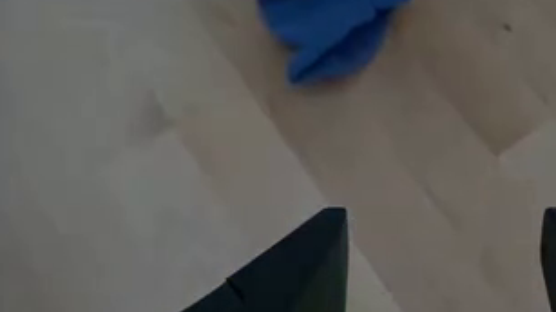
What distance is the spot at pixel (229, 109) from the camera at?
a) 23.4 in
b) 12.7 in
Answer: b) 12.7 in
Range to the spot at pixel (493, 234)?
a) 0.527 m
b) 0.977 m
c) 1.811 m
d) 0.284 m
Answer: d) 0.284 m
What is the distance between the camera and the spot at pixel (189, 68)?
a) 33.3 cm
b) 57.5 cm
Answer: a) 33.3 cm
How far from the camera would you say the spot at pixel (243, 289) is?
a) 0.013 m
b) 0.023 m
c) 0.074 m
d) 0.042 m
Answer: c) 0.074 m
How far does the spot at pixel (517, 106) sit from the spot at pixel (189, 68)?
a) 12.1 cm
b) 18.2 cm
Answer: b) 18.2 cm
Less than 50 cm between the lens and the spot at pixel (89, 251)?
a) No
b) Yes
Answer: b) Yes
